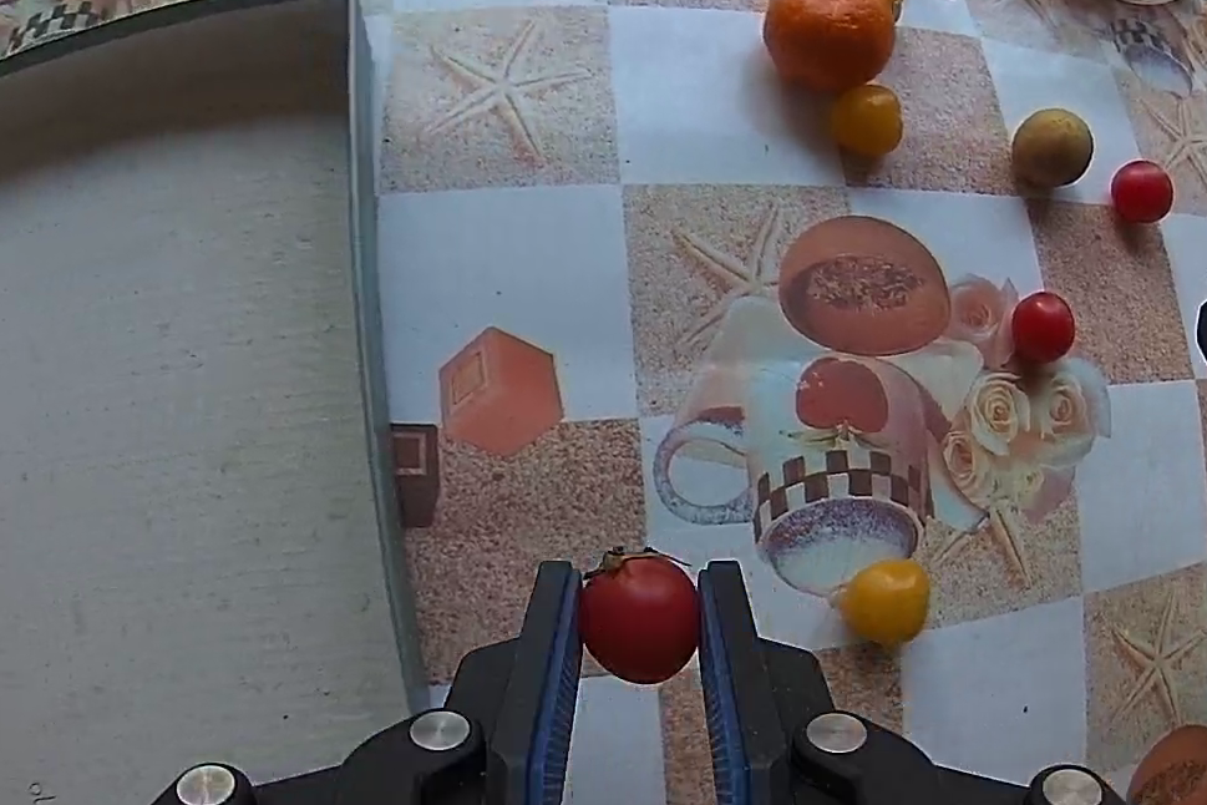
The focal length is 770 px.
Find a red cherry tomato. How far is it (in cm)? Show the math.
Pixel: (635, 606)
Edge pixels: (639, 552), (639, 682)
Size in the image = 682 − 552 = 130 px
Physical size ≈ 2.0 cm
Depth = focal length × physical size / size in the image = 770 × 2.0 / 130 = 11.8 cm
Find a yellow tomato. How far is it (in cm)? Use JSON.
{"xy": [885, 601], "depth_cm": 17.5}
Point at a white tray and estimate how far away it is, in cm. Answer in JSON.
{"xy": [89, 505], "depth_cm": 16.1}
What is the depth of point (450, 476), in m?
0.182
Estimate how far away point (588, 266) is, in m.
0.197
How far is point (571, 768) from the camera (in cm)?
17.2
